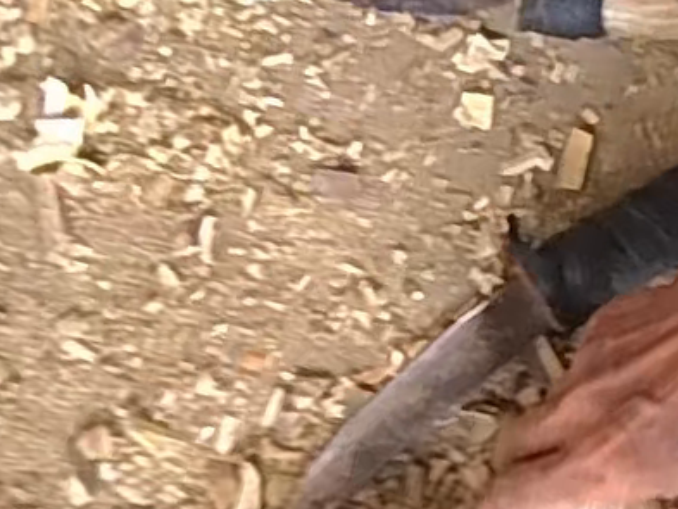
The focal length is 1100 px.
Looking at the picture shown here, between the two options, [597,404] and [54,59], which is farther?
[54,59]

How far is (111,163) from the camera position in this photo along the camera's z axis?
600 mm

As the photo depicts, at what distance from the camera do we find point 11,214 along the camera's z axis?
0.60 metres

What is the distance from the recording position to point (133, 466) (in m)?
0.55

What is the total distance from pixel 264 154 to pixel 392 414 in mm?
158

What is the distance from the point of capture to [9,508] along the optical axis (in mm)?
547

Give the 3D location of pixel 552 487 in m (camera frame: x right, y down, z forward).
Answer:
(0.083, 0.091, 0.426)

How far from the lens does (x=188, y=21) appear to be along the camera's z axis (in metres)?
0.62

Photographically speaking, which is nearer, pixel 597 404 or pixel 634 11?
pixel 597 404

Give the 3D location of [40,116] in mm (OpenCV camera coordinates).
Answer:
(-161, -75, 605)

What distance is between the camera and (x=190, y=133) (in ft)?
1.97

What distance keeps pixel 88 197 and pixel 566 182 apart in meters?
0.25

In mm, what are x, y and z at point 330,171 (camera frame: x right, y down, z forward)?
(-4, -44, 586)

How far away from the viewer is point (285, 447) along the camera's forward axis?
54.2 cm

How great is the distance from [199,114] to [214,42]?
44 millimetres

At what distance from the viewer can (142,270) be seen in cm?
58.1

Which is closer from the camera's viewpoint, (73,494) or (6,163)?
(73,494)

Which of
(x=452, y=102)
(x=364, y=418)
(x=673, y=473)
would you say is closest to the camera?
(x=673, y=473)

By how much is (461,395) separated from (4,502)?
0.23m

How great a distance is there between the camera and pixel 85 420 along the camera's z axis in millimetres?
559

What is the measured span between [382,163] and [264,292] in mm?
92

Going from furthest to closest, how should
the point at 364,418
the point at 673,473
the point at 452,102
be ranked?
the point at 452,102
the point at 364,418
the point at 673,473

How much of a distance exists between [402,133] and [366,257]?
0.235ft
